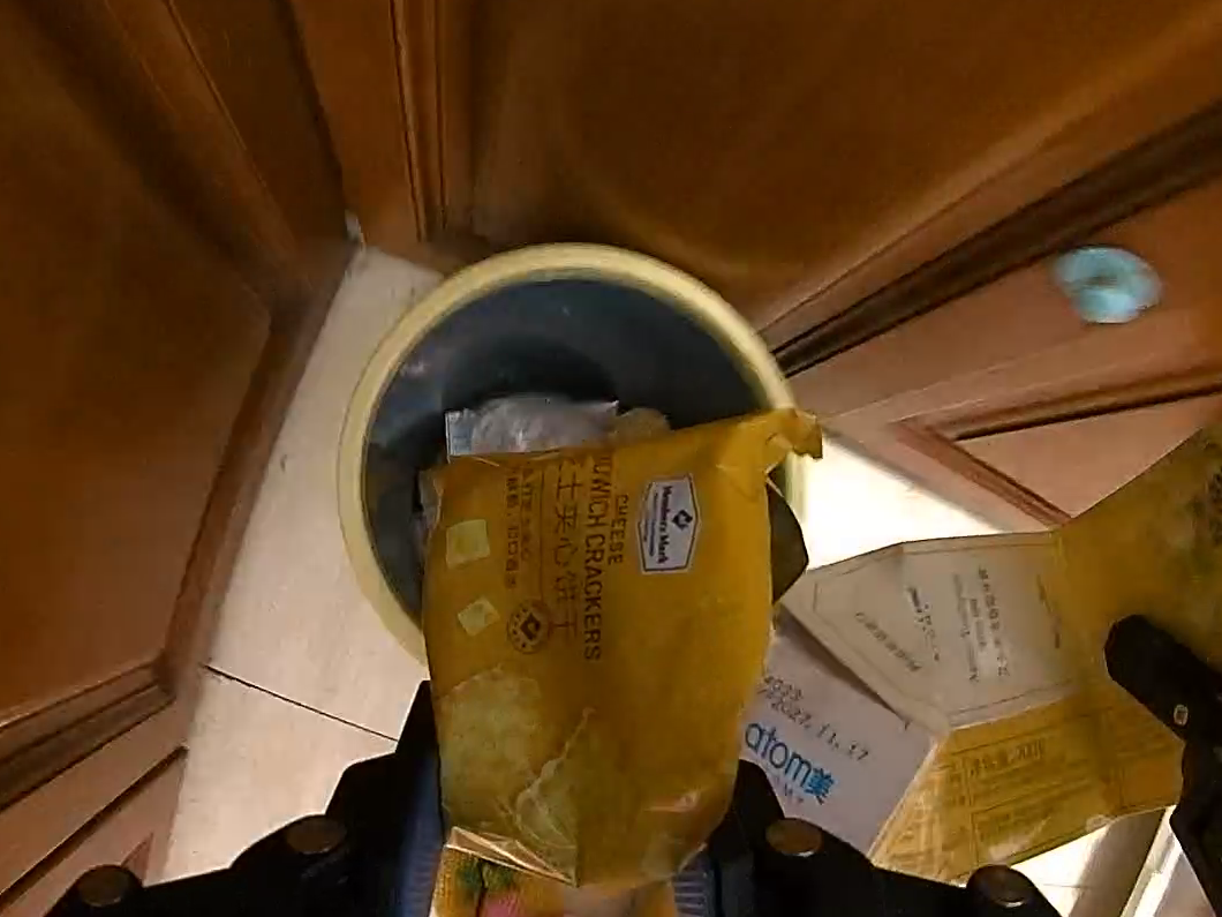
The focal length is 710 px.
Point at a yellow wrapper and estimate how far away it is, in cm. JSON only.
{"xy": [593, 584], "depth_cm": 9.3}
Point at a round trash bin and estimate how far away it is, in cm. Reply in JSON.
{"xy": [638, 318], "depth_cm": 37.9}
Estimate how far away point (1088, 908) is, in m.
0.642
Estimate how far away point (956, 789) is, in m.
0.129
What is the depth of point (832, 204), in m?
0.248
